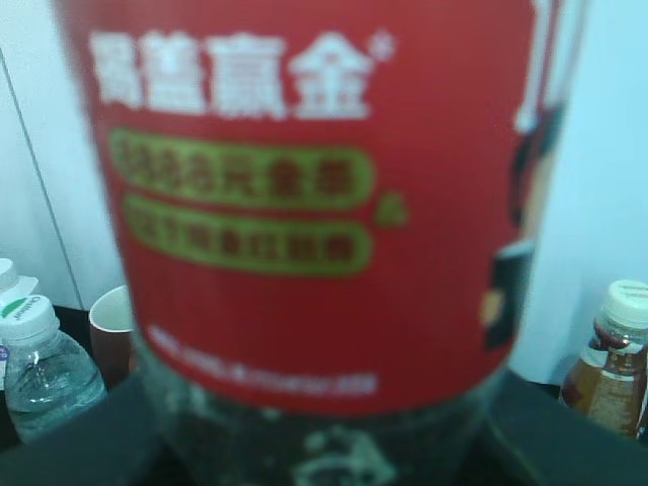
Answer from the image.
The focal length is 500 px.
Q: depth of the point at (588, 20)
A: Roughly 354 mm
